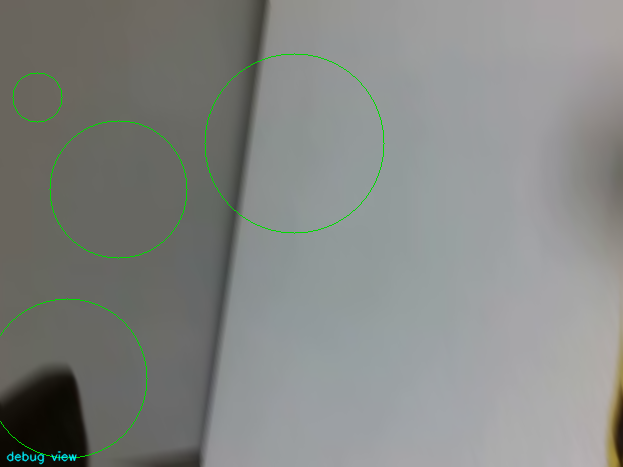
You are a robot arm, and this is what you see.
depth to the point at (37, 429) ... 10.6 cm.
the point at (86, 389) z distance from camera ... 42.3 cm.
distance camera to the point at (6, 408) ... 10.5 cm.
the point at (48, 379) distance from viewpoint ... 11.6 cm.
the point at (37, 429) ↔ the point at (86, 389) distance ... 33.8 cm.
